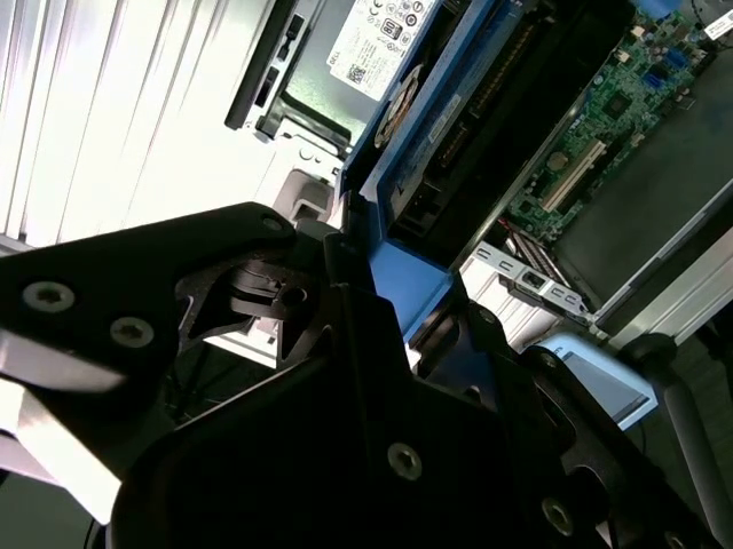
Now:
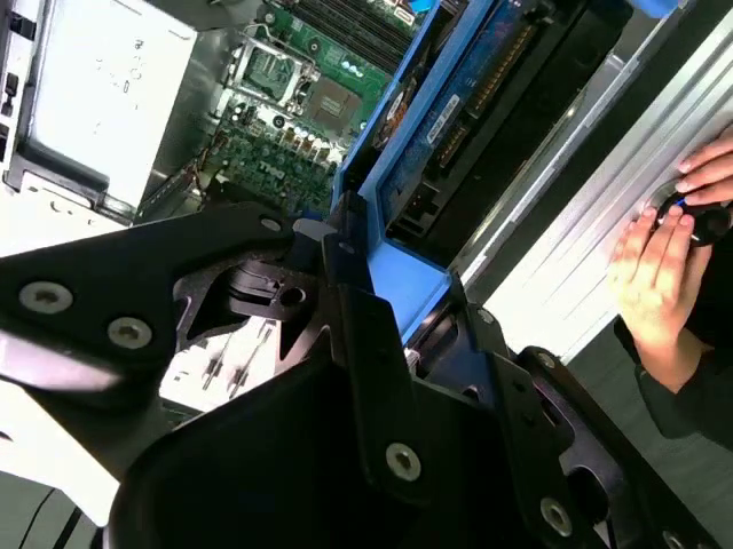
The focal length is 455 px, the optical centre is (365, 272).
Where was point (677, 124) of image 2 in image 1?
out of view
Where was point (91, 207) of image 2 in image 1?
[338, 156]
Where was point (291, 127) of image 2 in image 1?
hidden
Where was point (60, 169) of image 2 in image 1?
[311, 117]
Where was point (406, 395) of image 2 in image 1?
on the gripper
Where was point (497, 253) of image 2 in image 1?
[720, 211]
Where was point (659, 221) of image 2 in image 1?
out of view
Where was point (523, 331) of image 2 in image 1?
hidden
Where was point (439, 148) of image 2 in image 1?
moved
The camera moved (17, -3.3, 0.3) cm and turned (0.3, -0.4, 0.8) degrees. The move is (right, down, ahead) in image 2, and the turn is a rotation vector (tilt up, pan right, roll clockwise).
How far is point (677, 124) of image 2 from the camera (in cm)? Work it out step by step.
Match in image 1: out of view, so can't triangulate
Depth by eye ≈ 45.6 cm
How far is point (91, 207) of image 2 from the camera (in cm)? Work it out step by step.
Match in image 1: (338, 156)
Lens distortion: small
Without the rotation = (338, 156) rotated by (-0.3, 0.4, -0.8) degrees = (340, 159)
Disparity in x = 340 - 91 = 249 px
Pixels from centre = 340 - 365 = -25 px
Depth = (focal length · move right - pixels from centre · move ahead) / disparity = (455 · 17 - (-25) · 0.3) / 249 = (7735 - (-7.5)) / 249 = 7742.5 / 249 = 31.1 cm
